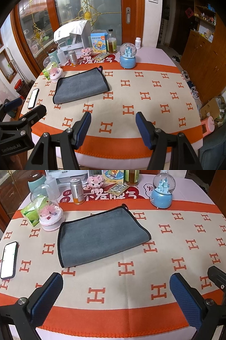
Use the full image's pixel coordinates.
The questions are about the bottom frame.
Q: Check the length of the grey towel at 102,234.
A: 29.9cm
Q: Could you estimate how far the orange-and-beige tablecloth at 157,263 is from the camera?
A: 37.9cm
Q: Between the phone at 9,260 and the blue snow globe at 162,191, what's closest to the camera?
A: The phone
